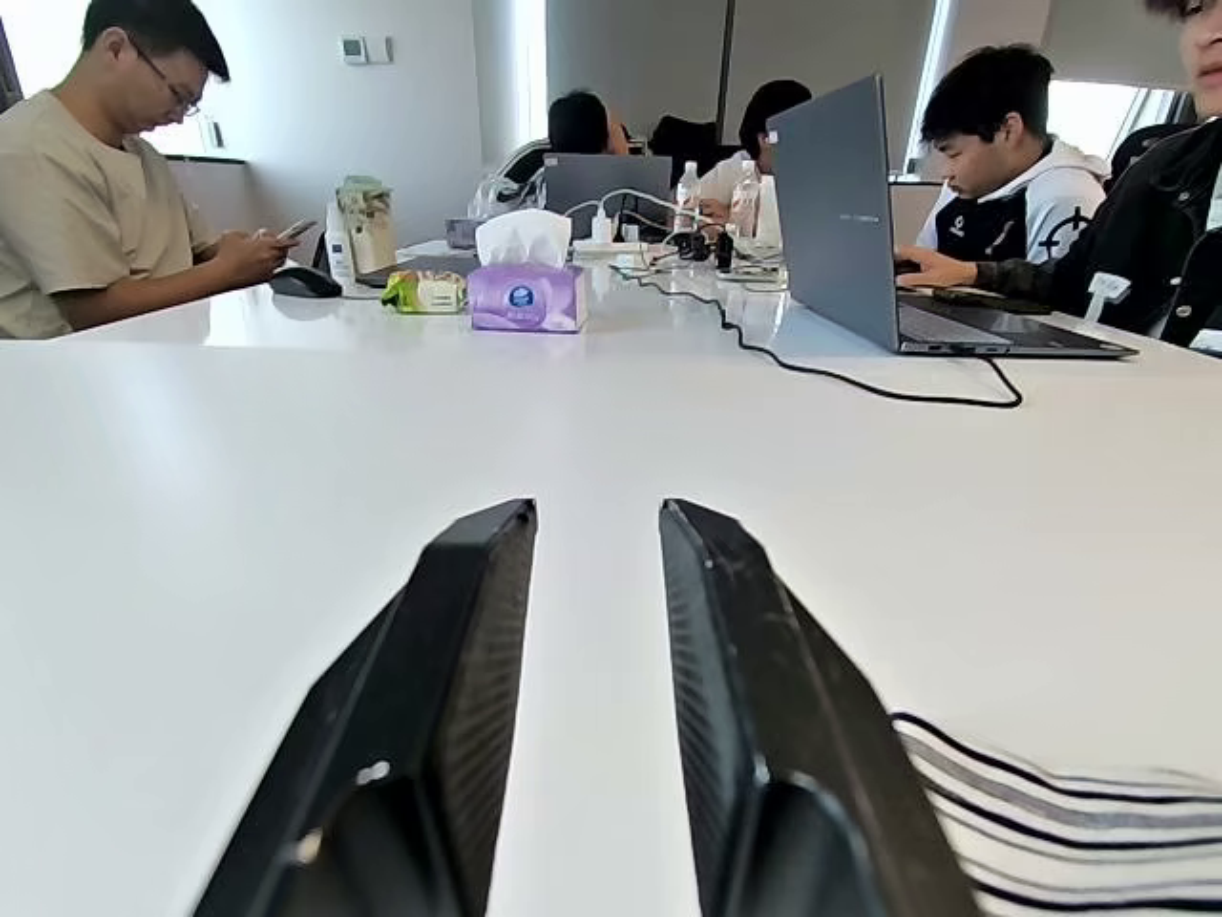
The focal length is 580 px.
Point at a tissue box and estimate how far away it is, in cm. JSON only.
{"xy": [516, 297], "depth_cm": 61.8}
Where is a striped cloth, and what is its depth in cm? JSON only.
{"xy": [1045, 841], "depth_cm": 14.4}
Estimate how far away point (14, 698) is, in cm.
17.9
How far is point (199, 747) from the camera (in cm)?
16.7
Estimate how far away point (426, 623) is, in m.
0.064
